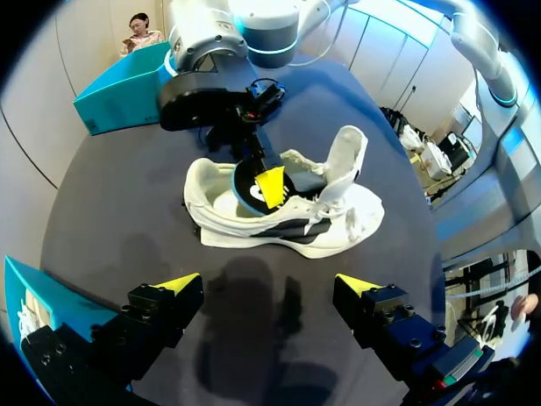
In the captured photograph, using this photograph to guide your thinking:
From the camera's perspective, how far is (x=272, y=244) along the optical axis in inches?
10.40

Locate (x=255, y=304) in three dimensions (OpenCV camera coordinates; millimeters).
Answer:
(-20, 136, 221)

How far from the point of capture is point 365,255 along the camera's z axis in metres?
0.272

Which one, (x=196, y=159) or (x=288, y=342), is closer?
(x=288, y=342)

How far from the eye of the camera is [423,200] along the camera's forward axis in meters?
0.354

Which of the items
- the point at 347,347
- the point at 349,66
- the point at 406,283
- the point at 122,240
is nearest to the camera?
the point at 347,347

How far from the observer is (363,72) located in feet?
5.109

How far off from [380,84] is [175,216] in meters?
2.491

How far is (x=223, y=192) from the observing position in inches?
8.54

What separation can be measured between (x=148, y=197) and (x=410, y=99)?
278.6 centimetres

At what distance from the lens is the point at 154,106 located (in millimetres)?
314

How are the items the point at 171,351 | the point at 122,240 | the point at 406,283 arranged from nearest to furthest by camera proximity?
the point at 171,351
the point at 122,240
the point at 406,283

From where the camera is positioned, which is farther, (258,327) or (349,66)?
(349,66)

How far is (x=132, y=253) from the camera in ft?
0.733

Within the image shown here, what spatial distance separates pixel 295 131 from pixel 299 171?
0.211 m

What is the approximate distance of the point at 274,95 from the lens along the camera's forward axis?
0.143 m

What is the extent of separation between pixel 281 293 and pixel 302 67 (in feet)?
2.557

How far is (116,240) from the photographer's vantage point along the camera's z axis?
0.742 ft

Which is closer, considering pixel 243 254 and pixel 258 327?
pixel 258 327

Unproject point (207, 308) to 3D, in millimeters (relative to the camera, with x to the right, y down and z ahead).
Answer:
(-84, 140, 209)

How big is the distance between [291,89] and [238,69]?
1.288ft

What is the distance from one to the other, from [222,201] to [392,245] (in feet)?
0.999

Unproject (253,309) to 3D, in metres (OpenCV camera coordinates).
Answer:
(-0.022, 0.141, 0.218)
